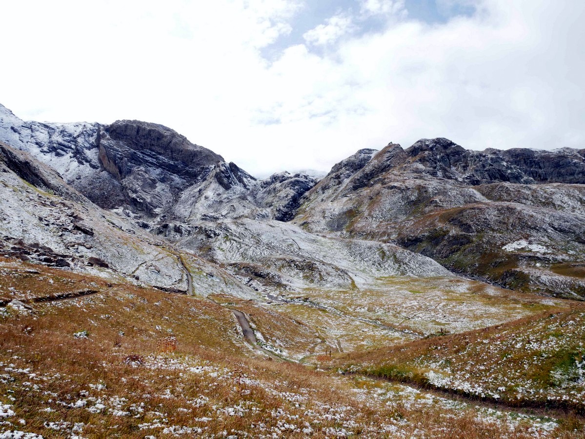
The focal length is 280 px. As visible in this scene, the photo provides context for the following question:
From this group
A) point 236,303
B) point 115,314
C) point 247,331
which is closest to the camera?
point 115,314

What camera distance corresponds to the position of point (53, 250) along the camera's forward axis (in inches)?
2704

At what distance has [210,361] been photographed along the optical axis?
2412 centimetres

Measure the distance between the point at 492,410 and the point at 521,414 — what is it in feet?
5.27

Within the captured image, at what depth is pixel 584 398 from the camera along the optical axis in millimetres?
17938

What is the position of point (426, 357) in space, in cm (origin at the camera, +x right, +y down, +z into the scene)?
(1476, 1527, 3125)

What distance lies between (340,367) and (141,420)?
30170 mm

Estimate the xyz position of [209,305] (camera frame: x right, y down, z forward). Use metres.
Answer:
(-16.73, 17.27, 57.09)

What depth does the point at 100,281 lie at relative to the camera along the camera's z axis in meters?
47.6

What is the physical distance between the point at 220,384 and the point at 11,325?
51.8 ft

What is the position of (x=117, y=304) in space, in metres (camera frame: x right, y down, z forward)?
(-24.02, 11.64, 38.94)

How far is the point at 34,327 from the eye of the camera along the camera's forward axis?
841 inches

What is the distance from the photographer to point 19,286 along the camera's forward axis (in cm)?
3177

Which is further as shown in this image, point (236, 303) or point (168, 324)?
point (236, 303)

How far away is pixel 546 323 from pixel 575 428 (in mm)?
18006

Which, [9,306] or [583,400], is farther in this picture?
[9,306]

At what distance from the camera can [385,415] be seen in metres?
18.1

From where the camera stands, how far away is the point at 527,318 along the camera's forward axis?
36031mm

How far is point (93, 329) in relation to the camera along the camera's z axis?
28.6 metres

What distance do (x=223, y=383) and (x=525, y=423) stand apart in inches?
729

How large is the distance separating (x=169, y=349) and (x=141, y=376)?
35.7 feet

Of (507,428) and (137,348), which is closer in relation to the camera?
(507,428)

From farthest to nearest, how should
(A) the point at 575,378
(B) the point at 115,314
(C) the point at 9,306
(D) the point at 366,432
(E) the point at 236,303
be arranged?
(E) the point at 236,303 > (B) the point at 115,314 > (C) the point at 9,306 > (A) the point at 575,378 > (D) the point at 366,432
